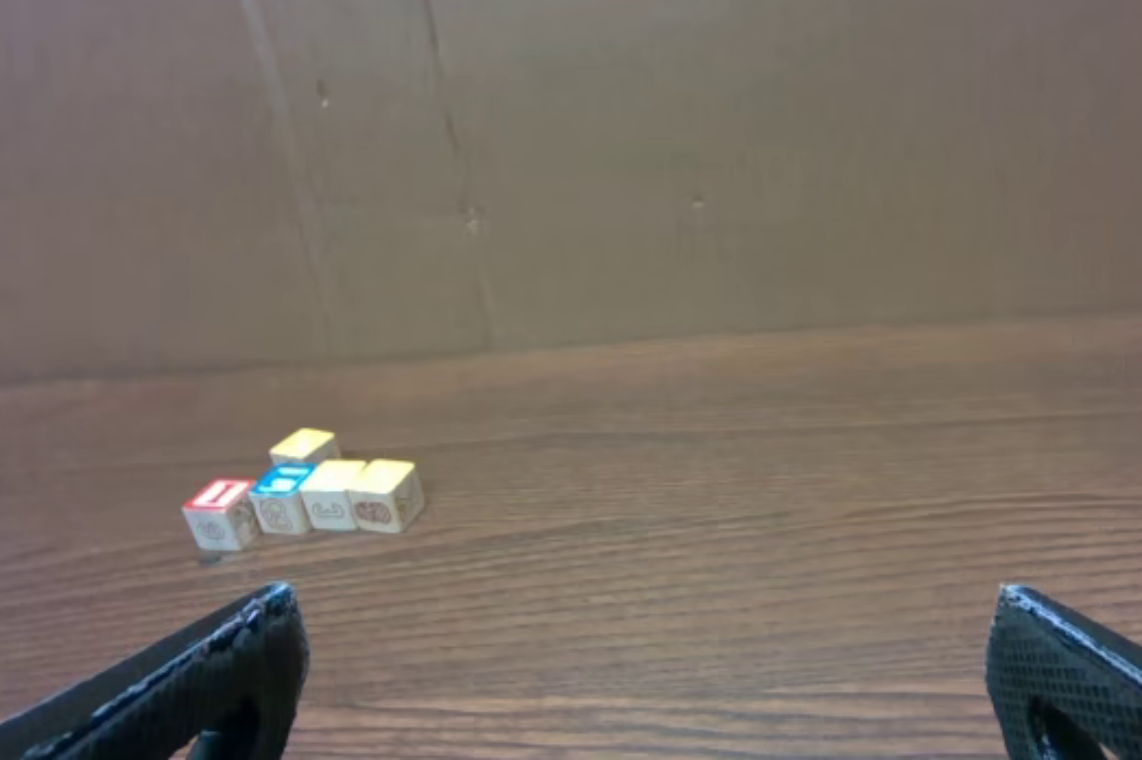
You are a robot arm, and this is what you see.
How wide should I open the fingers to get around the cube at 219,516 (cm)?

3.6 cm

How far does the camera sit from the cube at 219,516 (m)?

0.406 m

